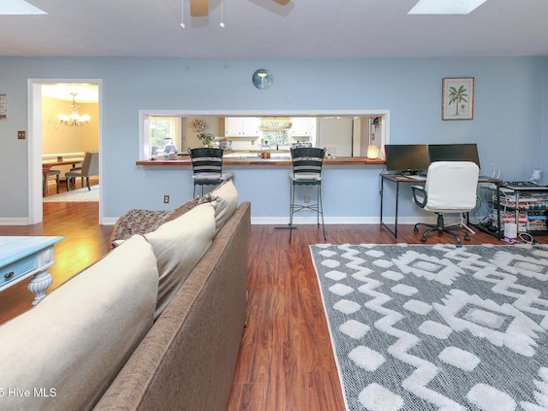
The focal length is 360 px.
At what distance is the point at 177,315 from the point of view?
825 millimetres

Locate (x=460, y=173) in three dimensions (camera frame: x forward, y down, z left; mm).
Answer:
(3922, -350, -2032)

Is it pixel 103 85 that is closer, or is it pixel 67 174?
pixel 103 85

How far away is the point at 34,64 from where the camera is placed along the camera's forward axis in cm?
507

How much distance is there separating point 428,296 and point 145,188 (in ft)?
13.4

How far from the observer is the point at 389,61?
5.03 metres

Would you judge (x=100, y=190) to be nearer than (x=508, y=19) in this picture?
No

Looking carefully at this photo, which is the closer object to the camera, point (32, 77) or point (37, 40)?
point (37, 40)

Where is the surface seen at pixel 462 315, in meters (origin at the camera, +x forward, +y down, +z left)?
(2.29, 0.70, -1.21)

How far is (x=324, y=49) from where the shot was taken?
14.9 ft

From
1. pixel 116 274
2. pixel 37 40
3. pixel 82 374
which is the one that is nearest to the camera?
pixel 82 374

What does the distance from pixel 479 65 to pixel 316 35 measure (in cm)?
257

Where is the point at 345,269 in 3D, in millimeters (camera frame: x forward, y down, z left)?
(3195, 567, -633)

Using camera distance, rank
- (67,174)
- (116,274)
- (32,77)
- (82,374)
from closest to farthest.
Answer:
(82,374) < (116,274) < (32,77) < (67,174)

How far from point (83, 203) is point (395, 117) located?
228 inches

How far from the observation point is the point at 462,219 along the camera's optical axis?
496 cm

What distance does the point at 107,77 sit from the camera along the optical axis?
16.7 ft

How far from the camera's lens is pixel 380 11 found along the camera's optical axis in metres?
3.33

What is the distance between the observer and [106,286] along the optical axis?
0.70 meters

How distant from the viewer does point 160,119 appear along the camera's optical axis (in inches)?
373

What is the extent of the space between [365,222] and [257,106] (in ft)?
7.43

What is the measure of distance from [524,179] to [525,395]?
178 inches

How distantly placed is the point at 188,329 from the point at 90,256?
3.26 m
